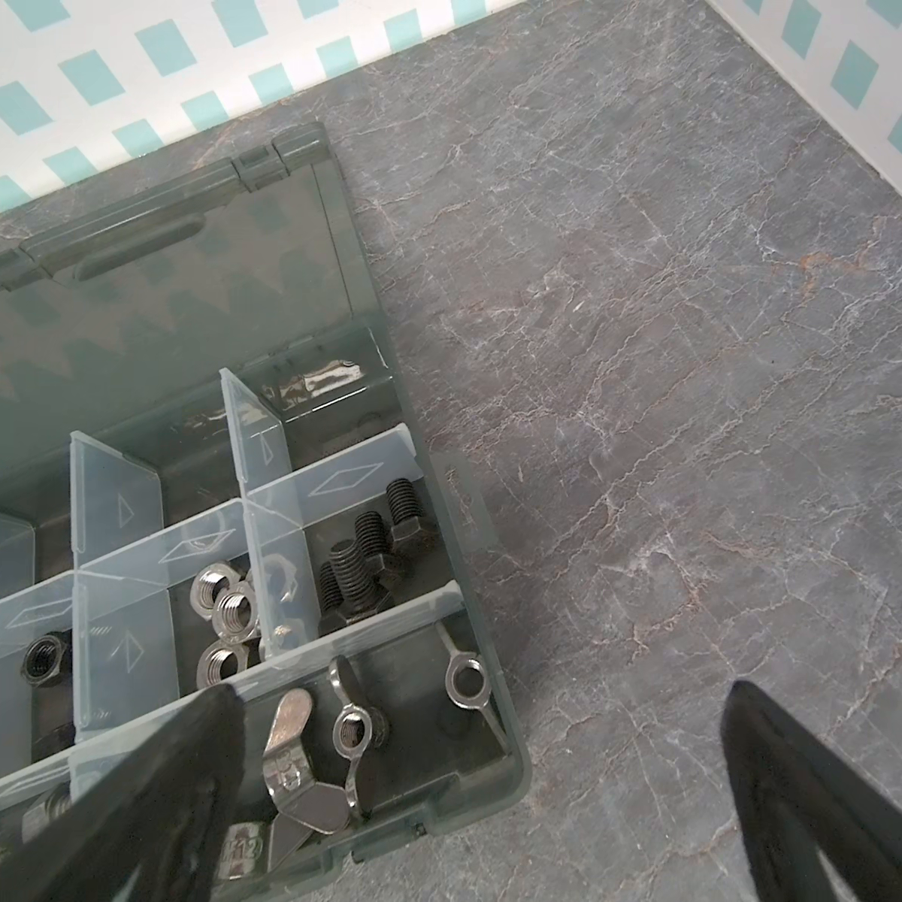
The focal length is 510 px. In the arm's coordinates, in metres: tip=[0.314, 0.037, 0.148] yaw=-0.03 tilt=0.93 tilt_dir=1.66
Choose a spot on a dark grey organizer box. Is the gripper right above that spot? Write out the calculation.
Dark grey organizer box: pixel (476, 537)
Going straight down, the gripper lands at: (519, 709)
Gap right in the picture ≈ -0.021 m
Gap up in the picture ≈ 0.069 m
Picture right, in the arm's axes = (cos(yaw), sin(yaw)) = (cos(-0.03), sin(-0.03)) = (1.000, -0.030)
Picture up, in the arm's axes = (-sin(yaw), cos(yaw)) = (0.030, 1.000)
Move = gap right × picture right + gap up × picture up = -0.021 × (1.000, -0.030) + 0.069 × (0.030, 1.000) = (-0.019, 0.070) m
New position = tip + move = (0.314, 0.037) + (-0.019, 0.070) = (0.295, 0.107) m
Length of the move = √((-0.019)² + 0.070²) = 0.073 m
Lined up (within 0.02 m)? 0.073 ≥ 0.02, so no
